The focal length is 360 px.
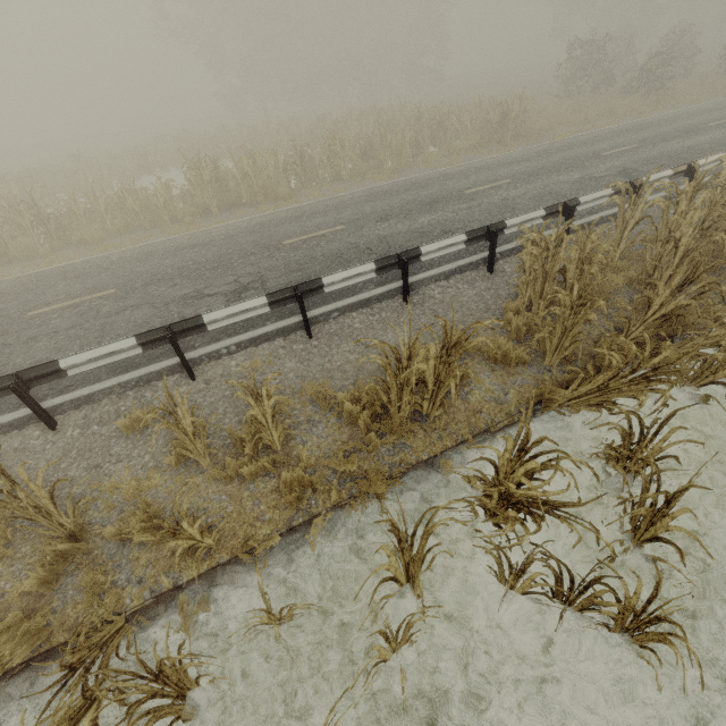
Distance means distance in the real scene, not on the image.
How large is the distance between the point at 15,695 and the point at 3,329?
710 cm

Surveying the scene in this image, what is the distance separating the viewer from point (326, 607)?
3.87 meters

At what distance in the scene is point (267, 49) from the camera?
31094 mm

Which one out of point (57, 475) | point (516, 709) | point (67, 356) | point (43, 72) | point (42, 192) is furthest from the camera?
point (43, 72)

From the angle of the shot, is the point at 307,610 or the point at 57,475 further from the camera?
the point at 57,475

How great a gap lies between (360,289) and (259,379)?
282 centimetres

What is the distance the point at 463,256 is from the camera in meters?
7.95

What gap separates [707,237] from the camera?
5426 millimetres

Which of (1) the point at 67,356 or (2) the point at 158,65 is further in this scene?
(2) the point at 158,65

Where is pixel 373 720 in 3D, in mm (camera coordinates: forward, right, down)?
(3188, 95, 3143)

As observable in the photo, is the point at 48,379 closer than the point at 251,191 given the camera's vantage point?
Yes

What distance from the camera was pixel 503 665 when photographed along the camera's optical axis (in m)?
3.38

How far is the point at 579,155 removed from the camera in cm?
1295

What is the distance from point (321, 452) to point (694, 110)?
79.8 ft

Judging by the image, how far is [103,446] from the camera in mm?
5020

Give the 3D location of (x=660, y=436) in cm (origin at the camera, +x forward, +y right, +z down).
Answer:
(504, 413, 102)

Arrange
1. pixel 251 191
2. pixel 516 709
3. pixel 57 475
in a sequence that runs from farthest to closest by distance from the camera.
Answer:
pixel 251 191, pixel 57 475, pixel 516 709
